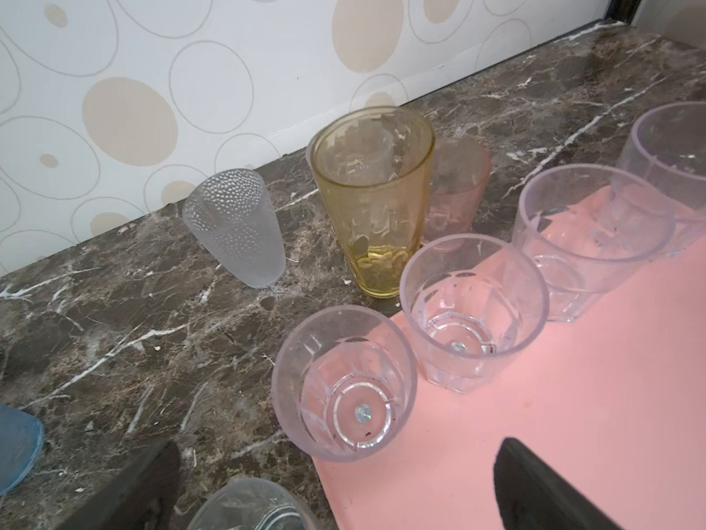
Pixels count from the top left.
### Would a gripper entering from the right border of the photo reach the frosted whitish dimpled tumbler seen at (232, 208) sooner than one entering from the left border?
No

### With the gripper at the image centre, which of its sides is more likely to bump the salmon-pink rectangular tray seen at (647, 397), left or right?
Right

